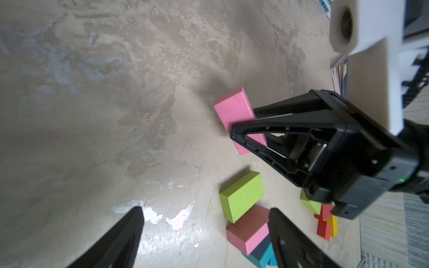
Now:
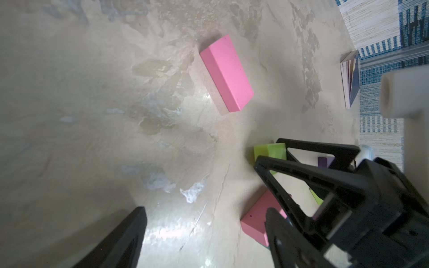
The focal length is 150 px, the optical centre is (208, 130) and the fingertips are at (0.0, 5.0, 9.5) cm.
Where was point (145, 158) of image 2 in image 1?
[133, 196]
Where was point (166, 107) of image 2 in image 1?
[150, 148]
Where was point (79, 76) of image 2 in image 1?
[71, 138]
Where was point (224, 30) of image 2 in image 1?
[203, 67]
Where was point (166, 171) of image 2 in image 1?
[153, 204]
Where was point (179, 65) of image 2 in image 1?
[160, 109]
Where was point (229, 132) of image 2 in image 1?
[212, 160]
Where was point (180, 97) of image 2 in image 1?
[163, 137]
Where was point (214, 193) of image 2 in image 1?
[200, 217]
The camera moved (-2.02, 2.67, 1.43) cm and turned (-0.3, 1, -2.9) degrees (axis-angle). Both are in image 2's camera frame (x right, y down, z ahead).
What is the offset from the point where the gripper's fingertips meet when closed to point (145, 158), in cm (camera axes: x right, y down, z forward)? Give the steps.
In image 1: (133, 196)
Lens distortion: small
With the camera's turn undone = (133, 196) rotated by (0.3, -1, 2.9) degrees = (127, 192)
Parallax in y = 192 - 158 = 34 px
Pixels from centre = 192 - 130 = 62 px
Depth = (focal length * move down - pixels from centre * move ahead) / parallax = (150 * 2.67 - 62 * 1.43) / 34 = (400.5 - 88.66) / 34 = 311.84 / 34 = 9.2 cm
Right of the camera = (x - centre x) * depth / focal length = (145 - 208) * 9.2 / 150 = -3.9 cm
Down from the camera = (y - centre y) * depth / focal length = (158 - 130) * 9.2 / 150 = 1.7 cm
Offset = (right, down, depth) - fingertips = (-3.9, 1.7, 9.2) - (0.0, 5.0, 9.5) = (-3.9, -3.3, -0.3) cm
Is that point where the fingertips would close? no
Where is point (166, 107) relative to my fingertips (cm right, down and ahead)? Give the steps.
In image 1: (150, 148)
Lens distortion: small
With the camera's turn undone = (150, 148) rotated by (0.3, -1, 2.9) degrees = (146, 144)
Parallax in y = 144 - 107 = 37 px
Pixels from centre = 144 - 130 = 14 px
Depth = (focal length * move down - pixels from centre * move ahead) / parallax = (150 * 2.67 - 14 * 1.43) / 37 = (400.5 - 20.02) / 37 = 380.48 / 37 = 10.3 cm
Right of the camera = (x - centre x) * depth / focal length = (166 - 208) * 10.3 / 150 = -2.9 cm
Down from the camera = (y - centre y) * depth / focal length = (107 - 130) * 10.3 / 150 = -1.6 cm
Offset = (right, down, depth) - fingertips = (-2.9, -1.6, 10.3) - (0.0, 5.0, 9.5) = (-2.9, -6.6, 0.8) cm
Is that point where the fingertips would close? no
